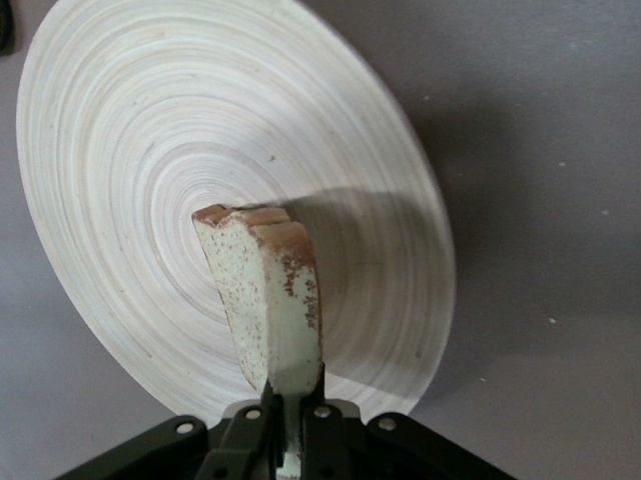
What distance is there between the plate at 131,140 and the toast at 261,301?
About 18.0 centimeters.
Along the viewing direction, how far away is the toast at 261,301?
Estimated at 12.5 centimeters.
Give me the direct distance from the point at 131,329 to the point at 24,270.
approx 19.1 centimeters
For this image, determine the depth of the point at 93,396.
Depth: 45.4 centimeters.
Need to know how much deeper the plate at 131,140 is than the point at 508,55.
Roughly 8.3 centimeters.
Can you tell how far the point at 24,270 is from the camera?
Roughly 40.8 centimeters.
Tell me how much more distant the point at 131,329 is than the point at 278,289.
19.8 centimeters behind.
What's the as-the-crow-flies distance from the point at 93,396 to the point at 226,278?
Best guess: 39.2 centimeters.
